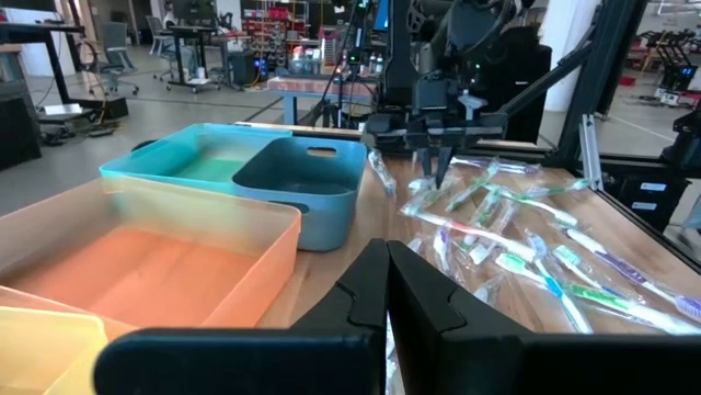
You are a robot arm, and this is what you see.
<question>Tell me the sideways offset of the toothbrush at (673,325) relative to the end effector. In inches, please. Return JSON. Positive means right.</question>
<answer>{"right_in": 10.8}</answer>
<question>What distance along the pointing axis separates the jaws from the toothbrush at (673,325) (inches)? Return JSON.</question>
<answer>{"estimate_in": 6.3}</answer>
